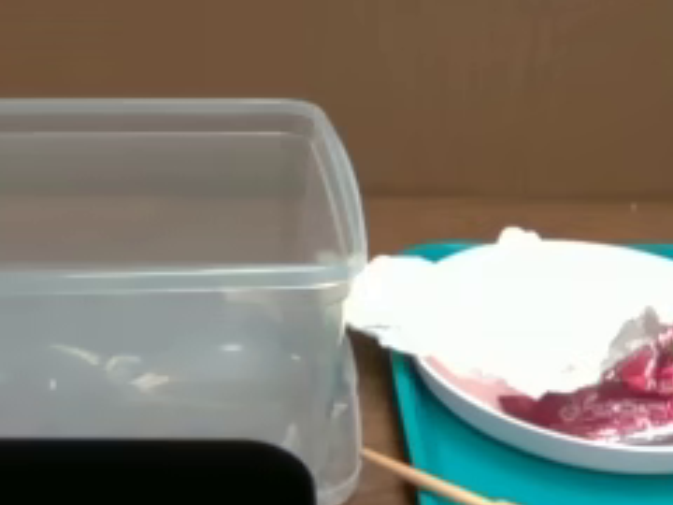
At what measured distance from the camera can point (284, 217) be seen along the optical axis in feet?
1.538

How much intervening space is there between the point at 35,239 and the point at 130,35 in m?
0.168

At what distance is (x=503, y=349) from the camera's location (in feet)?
1.463

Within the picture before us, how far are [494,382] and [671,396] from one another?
78mm

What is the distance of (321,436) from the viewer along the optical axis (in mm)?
346

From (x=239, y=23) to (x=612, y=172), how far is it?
0.269 meters

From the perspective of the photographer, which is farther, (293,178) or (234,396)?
(293,178)

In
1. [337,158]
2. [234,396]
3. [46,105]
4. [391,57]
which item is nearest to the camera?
[234,396]

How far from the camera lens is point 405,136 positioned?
0.610 meters

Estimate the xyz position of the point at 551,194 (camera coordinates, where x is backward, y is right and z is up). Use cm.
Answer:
(-63.7, 14.7, 3.8)

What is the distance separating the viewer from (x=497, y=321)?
465 millimetres

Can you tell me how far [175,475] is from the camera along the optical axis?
315 mm

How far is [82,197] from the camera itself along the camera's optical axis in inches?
17.94

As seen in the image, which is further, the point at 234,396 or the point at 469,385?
the point at 469,385

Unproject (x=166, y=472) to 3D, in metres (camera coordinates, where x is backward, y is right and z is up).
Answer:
(-0.314, -0.060, -0.077)

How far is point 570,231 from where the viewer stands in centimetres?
58.9

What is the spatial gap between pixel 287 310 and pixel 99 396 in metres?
0.074

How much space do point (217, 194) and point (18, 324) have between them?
181 mm

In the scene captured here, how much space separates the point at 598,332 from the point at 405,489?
0.157 m

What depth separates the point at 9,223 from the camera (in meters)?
0.457

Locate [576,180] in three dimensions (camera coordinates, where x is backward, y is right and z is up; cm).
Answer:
(-63.4, 16.3, 4.8)

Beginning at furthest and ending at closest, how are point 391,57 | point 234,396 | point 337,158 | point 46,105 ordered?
point 391,57 → point 46,105 → point 337,158 → point 234,396
